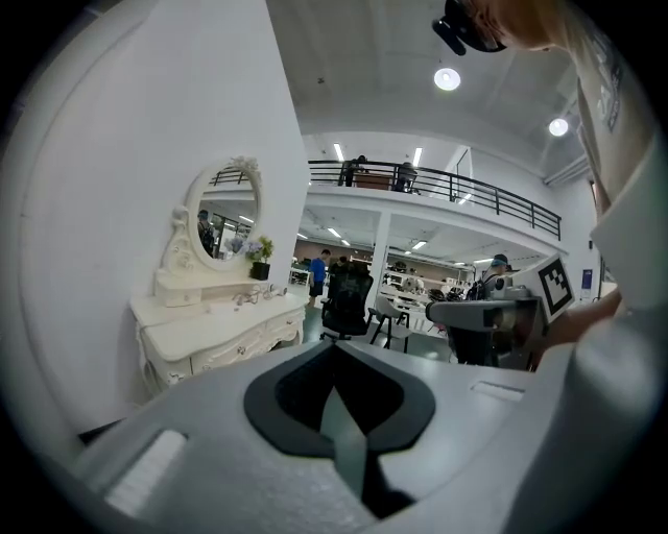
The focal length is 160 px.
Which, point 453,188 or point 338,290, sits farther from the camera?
point 453,188

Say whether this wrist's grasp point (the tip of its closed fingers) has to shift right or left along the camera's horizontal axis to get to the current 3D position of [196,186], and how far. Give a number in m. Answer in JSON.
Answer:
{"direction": "left", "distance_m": 0.681}

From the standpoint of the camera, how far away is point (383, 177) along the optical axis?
348.4 cm

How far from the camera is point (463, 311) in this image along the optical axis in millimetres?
140

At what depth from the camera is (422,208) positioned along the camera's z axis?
3101mm

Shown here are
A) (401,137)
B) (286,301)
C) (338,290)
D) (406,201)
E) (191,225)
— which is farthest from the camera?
(401,137)

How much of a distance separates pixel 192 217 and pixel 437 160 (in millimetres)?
6471

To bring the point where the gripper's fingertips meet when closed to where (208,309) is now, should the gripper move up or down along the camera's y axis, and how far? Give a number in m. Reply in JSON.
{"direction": "down", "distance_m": 0.150}

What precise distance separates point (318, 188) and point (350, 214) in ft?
3.408

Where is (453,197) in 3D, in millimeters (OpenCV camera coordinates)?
(2832, -1598, 3097)

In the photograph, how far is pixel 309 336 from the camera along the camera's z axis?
231.5 cm

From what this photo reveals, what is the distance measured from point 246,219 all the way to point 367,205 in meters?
2.867

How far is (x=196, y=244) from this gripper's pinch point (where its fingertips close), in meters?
0.901

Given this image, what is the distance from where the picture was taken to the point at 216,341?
417 millimetres

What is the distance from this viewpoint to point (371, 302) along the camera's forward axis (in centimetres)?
311.0

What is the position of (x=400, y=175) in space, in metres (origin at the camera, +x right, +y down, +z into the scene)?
(1.595, -2.176, 3.418)

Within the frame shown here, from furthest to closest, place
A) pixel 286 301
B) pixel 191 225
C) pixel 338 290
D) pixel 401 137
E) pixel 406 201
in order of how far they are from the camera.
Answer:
1. pixel 401 137
2. pixel 406 201
3. pixel 338 290
4. pixel 286 301
5. pixel 191 225

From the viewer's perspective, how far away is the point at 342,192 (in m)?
3.401

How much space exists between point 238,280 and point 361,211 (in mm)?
3162

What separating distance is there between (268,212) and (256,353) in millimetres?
985

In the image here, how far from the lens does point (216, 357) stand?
41.7cm

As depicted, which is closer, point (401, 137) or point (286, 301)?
point (286, 301)

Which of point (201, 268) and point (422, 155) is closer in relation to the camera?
point (201, 268)

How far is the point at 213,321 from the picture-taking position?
51.8cm

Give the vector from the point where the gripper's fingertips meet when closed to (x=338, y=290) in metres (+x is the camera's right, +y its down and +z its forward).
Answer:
(0.040, 0.310, 2.036)

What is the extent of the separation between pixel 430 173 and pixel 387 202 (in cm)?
162.6

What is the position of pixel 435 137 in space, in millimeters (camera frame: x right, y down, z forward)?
(2707, -3433, 3127)
